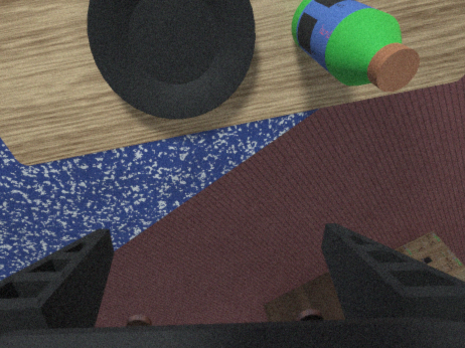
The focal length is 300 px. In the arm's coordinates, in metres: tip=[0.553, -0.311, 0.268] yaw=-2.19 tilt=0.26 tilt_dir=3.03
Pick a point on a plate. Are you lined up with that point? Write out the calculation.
Plate: at (172, 51)
Spot straight below the gripper: (177, 39)
Error right in the image ≈ -0.005 m
Error up in the image ≈ -0.011 m
Image right, in the arm's axes = (cos(yaw), sin(yaw)) = (cos(-2.19), sin(-2.19)) = (-0.580, -0.814)
Image up, in the arm's axes = (-sin(yaw), cos(yaw)) = (0.814, -0.580)
Move = error right × image right + error up × image up = -0.005 × (-0.580, -0.814) + (-0.011) × (0.814, -0.580) = (-0.006, 0.010) m
New position = tip + move = (0.553, -0.311) + (-0.006, 0.010) = (0.547, -0.301) m
Distance to move = √((-0.006)² + 0.010²) = 0.012 m
Lined up (within 0.02 m)? 0.012 < 0.02, so yes
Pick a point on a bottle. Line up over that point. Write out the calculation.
Bottle: at (354, 43)
Spot straight below the gripper: (177, 39)
Error right in the image ≈ 0.126 m
Error up in the image ≈ 0.019 m
Image right, in the arm's axes = (cos(yaw), sin(yaw)) = (cos(-2.19), sin(-2.19)) = (-0.580, -0.814)
Image up, in the arm's axes = (-sin(yaw), cos(yaw)) = (0.814, -0.580)
Move = error right × image right + error up × image up = 0.126 × (-0.580, -0.814) + 0.019 × (0.814, -0.580) = (-0.058, -0.114) m
New position = tip + move = (0.553, -0.311) + (-0.058, -0.114) = (0.495, -0.425) m
Distance to move = √((-0.058)² + (-0.114)²) = 0.128 m
Lined up before the move (within 0.02 m)? 0.128 ≥ 0.02, so no
